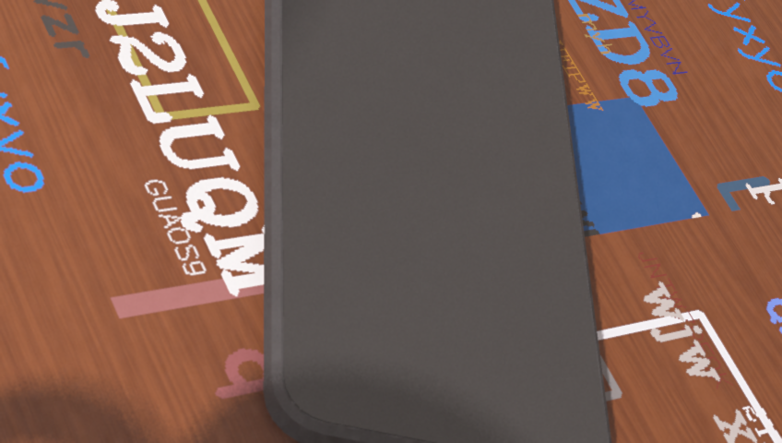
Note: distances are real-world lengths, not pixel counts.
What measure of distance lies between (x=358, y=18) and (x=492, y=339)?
92 millimetres

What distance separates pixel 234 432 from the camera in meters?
0.388

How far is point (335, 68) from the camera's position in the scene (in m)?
0.451

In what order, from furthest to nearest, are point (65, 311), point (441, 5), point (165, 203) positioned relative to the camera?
point (441, 5) → point (165, 203) → point (65, 311)

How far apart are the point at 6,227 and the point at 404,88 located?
4.19 inches

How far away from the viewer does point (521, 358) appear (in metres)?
0.418

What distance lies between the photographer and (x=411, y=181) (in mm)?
438

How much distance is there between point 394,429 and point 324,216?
0.054 m

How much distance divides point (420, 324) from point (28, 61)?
104 mm

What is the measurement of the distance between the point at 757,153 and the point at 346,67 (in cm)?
12.0

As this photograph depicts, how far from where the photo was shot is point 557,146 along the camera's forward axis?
465mm

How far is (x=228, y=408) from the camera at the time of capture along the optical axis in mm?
390

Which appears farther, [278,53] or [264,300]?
[278,53]

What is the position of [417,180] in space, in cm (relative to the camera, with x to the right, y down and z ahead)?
(0.6, -0.9, 43.9)

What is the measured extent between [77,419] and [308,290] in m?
0.059

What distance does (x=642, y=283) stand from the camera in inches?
18.09

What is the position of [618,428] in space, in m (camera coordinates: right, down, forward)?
(0.050, 0.046, 0.428)

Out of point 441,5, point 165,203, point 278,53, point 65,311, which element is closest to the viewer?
point 65,311

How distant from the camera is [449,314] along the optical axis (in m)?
0.418

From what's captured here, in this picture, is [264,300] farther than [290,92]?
No

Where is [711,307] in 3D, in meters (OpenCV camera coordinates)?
(0.077, 0.021, 0.464)

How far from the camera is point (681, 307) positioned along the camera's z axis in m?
0.460
